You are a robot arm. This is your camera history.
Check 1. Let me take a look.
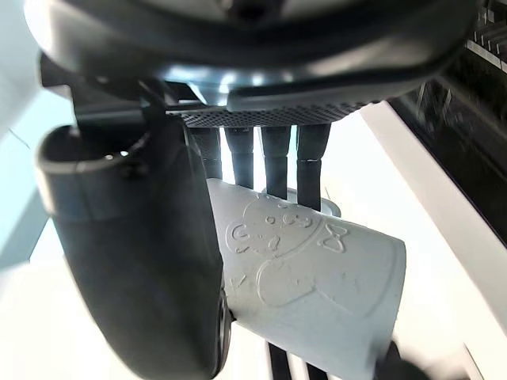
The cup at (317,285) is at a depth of 0.08m.
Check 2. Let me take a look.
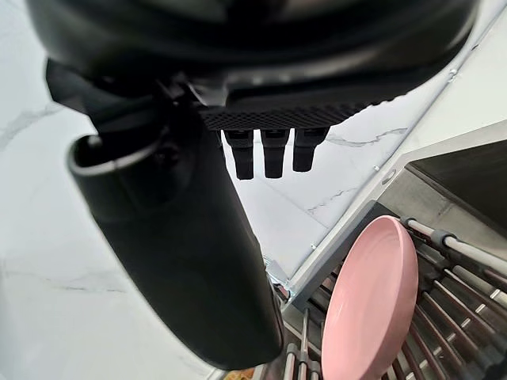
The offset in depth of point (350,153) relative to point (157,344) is -0.10m.
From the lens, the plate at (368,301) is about 0.27m away.
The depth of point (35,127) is 0.54m.
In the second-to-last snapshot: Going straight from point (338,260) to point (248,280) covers 0.03m.
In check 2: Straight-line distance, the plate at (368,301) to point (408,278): 0.12m.
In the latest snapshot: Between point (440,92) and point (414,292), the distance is 0.45m.
